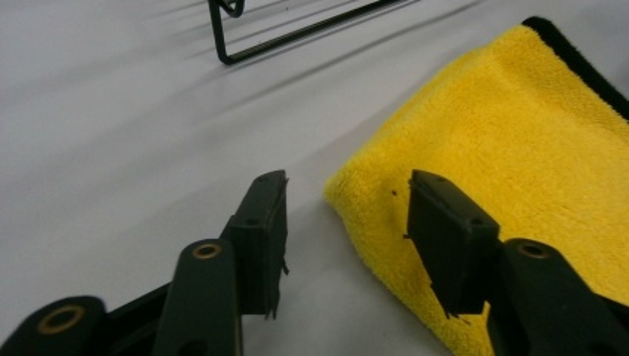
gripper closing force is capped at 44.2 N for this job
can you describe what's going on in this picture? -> a black two-fingered gripper is held open over a white surface. a fuzzy yellow cloth with black edging lies on the right, partly behind one of the fingers. part of a black wire frame shows at the top.
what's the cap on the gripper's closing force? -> 44.2 N
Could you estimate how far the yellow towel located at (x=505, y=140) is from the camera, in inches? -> About 5.7 in
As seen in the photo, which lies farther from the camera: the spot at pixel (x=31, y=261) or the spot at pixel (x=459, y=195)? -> The spot at pixel (x=31, y=261)
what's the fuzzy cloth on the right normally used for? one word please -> cleaning
